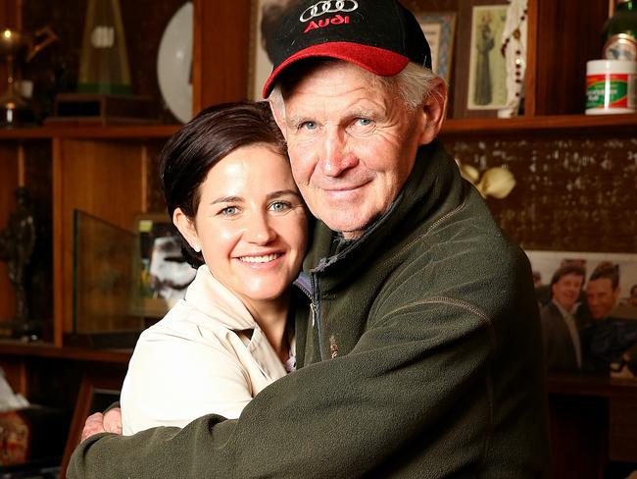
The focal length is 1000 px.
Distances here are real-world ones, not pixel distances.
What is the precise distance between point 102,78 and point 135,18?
31cm

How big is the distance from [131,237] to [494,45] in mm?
1223

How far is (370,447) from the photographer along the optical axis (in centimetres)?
121

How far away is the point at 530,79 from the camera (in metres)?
2.32

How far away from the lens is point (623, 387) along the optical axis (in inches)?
91.7

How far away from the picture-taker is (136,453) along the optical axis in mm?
1374

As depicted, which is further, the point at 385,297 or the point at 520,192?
the point at 520,192

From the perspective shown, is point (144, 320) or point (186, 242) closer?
point (186, 242)

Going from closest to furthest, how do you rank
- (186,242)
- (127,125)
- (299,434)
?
(299,434), (186,242), (127,125)

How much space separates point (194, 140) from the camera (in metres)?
1.70

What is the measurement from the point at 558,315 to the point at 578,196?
1.17 feet

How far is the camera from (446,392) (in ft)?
3.97

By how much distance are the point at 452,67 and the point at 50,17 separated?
1511mm

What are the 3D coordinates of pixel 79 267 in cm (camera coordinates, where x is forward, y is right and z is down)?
(290, -70, 8)

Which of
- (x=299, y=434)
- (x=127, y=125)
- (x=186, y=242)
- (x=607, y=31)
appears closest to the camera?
(x=299, y=434)

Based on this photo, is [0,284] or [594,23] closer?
[594,23]

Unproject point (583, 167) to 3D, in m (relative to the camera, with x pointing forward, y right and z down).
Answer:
(2.66, 0.71, -0.19)

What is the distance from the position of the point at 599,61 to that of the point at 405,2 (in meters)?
0.74

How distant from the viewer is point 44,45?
10.5 feet

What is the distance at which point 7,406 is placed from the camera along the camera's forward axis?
3242mm

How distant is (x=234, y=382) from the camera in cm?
150

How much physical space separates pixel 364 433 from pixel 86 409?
192 centimetres

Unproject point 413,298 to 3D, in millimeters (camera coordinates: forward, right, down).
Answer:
(1281, 122, 76)
